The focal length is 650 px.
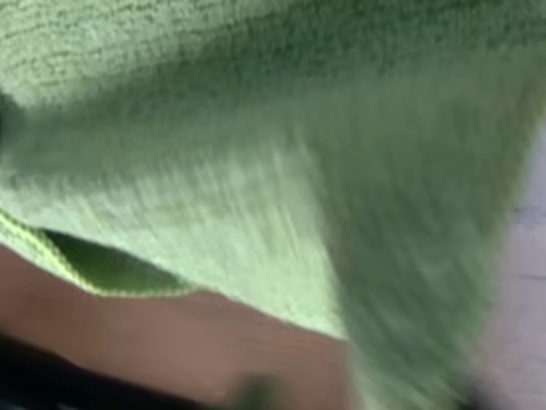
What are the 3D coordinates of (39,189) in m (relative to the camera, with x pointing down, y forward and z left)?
(-0.004, 0.176, 0.060)

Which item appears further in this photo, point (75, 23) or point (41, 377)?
point (41, 377)

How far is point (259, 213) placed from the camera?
0.127m

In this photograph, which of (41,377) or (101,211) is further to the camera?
(41,377)

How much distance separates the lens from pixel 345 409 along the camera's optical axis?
9.53 inches

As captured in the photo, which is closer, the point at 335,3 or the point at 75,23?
the point at 335,3

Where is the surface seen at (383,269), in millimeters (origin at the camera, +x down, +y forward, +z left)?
(10, 106, -18)

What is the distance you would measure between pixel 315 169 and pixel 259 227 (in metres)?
0.021

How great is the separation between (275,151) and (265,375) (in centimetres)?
15.3

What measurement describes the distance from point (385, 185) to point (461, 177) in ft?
0.041

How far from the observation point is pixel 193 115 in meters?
0.138

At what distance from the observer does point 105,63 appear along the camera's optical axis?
0.152 m

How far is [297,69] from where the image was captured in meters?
0.118

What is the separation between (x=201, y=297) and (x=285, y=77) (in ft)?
0.409

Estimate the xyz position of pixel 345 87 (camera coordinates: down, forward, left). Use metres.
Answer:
(-0.021, 0.112, -0.013)

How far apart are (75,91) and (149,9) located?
43 mm

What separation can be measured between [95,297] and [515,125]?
21.8cm

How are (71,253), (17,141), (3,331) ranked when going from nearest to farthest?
(17,141), (71,253), (3,331)

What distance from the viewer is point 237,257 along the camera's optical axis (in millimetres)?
140

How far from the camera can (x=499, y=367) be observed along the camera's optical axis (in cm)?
17.0

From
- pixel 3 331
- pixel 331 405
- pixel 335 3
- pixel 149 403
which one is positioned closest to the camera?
pixel 335 3

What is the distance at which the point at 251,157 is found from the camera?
12.5 cm

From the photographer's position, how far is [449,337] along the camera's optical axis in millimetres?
100
